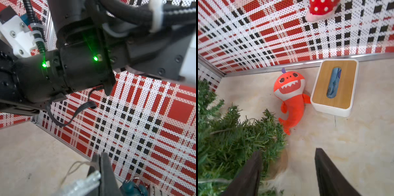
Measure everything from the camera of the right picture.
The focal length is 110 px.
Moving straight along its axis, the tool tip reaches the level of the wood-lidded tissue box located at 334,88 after 26.8cm.
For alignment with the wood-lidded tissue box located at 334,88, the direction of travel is right.
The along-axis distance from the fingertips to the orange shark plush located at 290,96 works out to 28.7cm.
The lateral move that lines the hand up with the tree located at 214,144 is 11.6cm left.
